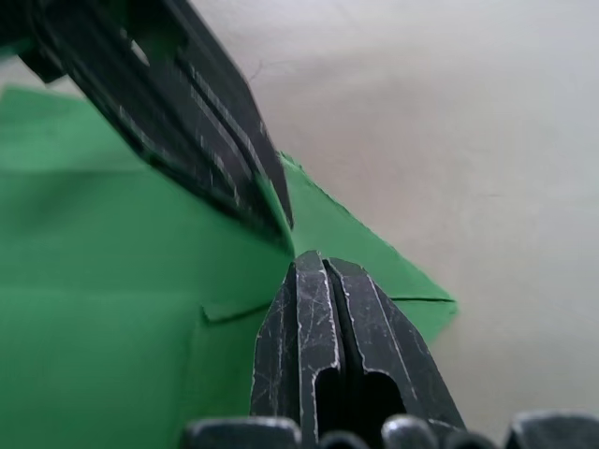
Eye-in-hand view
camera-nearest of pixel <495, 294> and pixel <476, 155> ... pixel <495, 294>
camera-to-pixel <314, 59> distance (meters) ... 0.164
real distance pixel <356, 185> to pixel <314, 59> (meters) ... 0.071
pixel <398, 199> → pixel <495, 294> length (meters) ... 0.042
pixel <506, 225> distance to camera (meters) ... 0.124
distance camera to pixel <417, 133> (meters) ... 0.144
